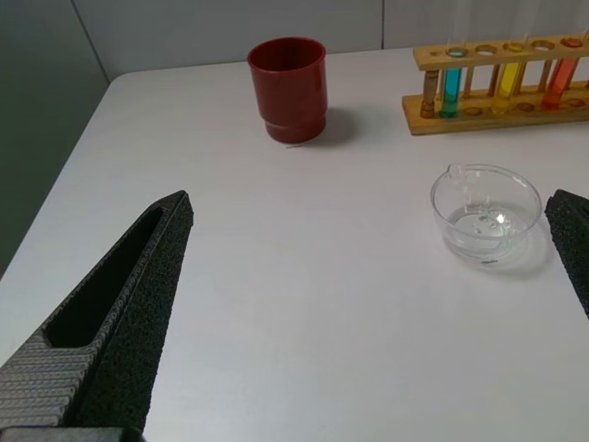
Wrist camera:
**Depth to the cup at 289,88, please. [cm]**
about 46.4 cm

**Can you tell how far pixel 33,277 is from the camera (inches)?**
about 16.6 in

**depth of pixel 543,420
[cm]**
about 27.8 cm

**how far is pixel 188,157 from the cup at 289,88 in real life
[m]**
about 0.141 m

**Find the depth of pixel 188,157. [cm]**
about 52.1 cm

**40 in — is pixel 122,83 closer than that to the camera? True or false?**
true

